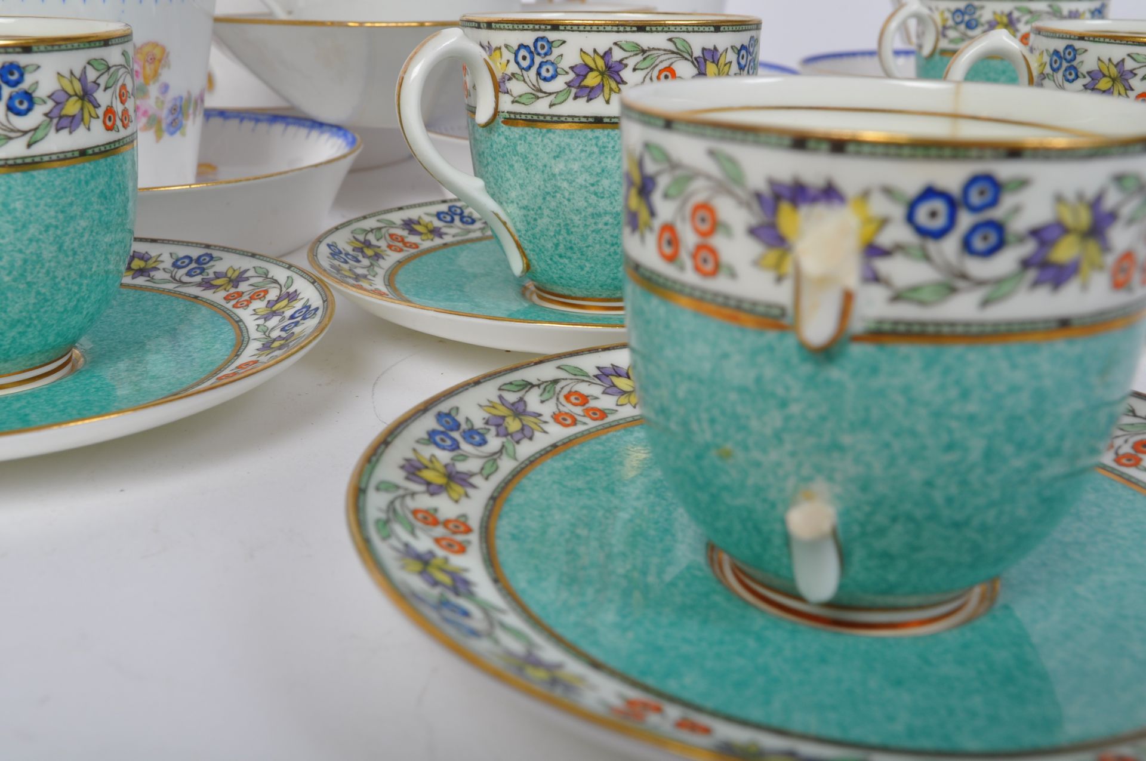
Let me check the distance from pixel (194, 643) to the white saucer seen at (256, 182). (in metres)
0.145 m.

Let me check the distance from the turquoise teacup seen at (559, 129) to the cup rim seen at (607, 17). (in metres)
0.035 m.

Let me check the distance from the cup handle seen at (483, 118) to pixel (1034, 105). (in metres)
0.123 m.

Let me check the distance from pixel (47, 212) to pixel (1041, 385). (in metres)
0.176 m.

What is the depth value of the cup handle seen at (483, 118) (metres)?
0.341 m.

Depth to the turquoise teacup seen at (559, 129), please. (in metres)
0.332 m.

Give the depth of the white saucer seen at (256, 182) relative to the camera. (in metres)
0.372 m.

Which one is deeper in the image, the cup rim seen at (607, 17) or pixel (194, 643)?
The cup rim seen at (607, 17).

